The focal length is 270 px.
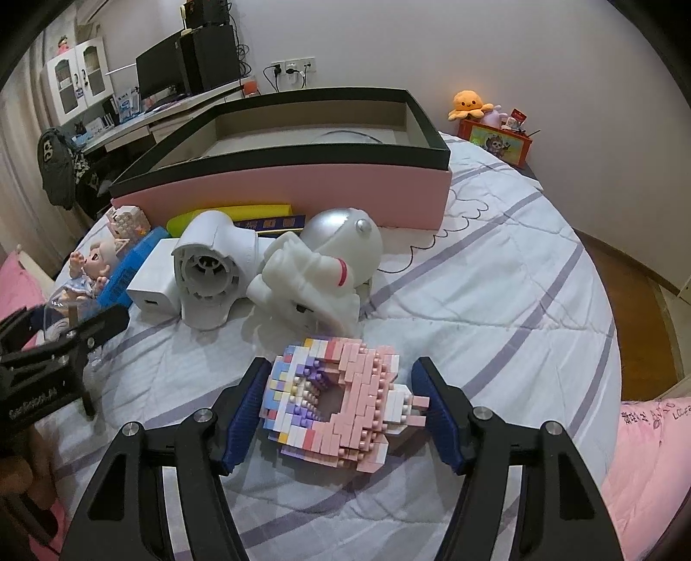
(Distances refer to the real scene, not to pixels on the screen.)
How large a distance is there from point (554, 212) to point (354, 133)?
245 mm

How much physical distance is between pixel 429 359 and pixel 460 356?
0.020 meters

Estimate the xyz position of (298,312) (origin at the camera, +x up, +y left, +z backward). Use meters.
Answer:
(-0.007, 0.017, -0.111)

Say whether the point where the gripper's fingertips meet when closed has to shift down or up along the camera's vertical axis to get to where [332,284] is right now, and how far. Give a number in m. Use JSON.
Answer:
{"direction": "up", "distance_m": 0.041}

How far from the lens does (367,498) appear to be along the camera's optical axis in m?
0.081

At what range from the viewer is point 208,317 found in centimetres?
13.3

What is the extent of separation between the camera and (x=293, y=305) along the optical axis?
0.109 meters

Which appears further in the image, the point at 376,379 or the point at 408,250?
the point at 408,250

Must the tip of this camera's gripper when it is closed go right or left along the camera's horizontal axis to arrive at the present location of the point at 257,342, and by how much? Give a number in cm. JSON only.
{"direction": "left", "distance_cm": 4.3}

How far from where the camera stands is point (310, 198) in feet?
0.538

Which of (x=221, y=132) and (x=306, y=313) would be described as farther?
(x=221, y=132)

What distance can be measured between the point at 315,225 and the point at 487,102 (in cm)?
136.3

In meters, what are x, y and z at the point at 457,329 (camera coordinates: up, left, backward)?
(-0.016, -0.059, -0.124)

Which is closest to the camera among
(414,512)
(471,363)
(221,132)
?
(414,512)

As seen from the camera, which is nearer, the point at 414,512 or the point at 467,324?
the point at 414,512

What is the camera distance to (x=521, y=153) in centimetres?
84.6

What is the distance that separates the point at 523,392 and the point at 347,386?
8.7 cm

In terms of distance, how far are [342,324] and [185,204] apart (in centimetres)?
15.5

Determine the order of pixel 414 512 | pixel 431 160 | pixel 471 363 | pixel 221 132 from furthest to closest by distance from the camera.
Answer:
pixel 221 132
pixel 431 160
pixel 471 363
pixel 414 512

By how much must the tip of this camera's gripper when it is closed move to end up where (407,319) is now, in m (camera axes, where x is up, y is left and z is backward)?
(0.025, -0.032, -0.001)

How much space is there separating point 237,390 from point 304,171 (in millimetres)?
127

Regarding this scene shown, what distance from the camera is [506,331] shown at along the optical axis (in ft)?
0.395

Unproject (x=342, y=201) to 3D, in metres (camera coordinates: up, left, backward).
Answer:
(0.061, -0.001, -0.164)

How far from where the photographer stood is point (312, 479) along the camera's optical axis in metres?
0.088

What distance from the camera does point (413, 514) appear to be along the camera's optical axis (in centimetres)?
7.5

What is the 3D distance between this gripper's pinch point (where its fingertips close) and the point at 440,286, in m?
0.070

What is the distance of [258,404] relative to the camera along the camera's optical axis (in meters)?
0.091
